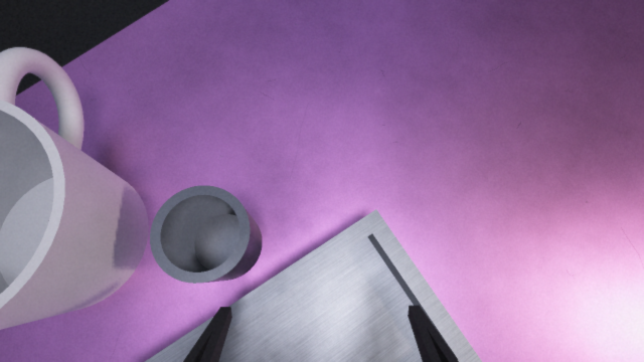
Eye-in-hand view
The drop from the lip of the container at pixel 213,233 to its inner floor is 4.3 centimeters.
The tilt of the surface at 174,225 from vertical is 0°.
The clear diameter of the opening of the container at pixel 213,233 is 3.0 centimeters.
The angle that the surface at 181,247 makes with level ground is 90°.
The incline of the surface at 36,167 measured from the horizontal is 87°.
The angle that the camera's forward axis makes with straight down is 16°.
